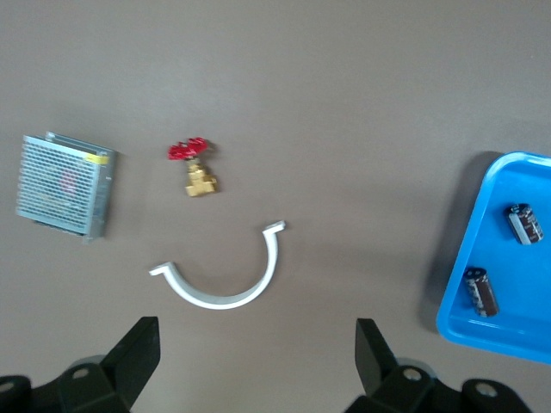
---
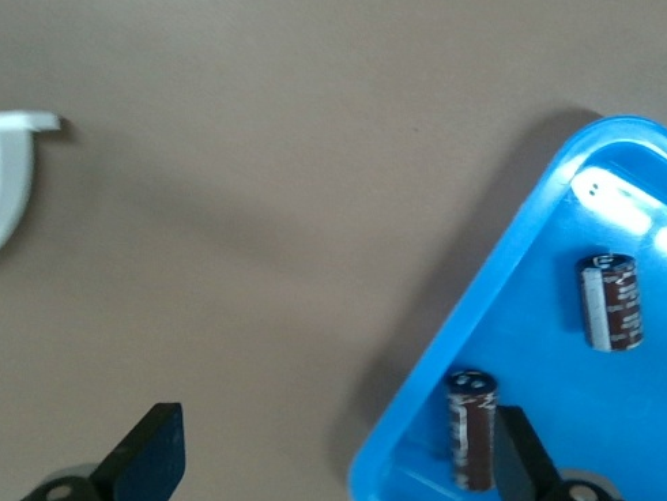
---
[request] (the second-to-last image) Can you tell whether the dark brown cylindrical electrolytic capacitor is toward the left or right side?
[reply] Right.
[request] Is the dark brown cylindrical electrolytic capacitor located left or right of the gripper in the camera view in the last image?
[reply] Right.
